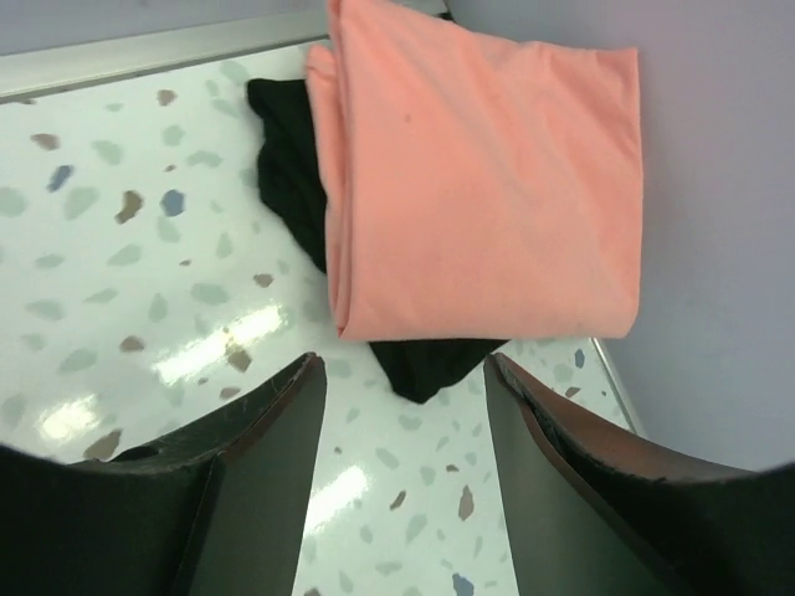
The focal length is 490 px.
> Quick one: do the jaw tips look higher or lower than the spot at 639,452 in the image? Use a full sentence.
In the image, the jaw tips appear higher than the spot at 639,452.
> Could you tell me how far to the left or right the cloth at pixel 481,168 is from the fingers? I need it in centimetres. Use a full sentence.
The sideways correction needed to align the end effector with the cloth at pixel 481,168 is 4.8 centimetres right.
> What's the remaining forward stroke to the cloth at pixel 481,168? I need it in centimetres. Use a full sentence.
Ignoring sideways offset, the cloth at pixel 481,168 is ahead of the fingertips along the gripper's pointing direction by 18.3 centimetres.
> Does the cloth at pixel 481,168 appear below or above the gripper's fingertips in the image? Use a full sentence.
The cloth at pixel 481,168 appears above the gripper's fingertips in the image.
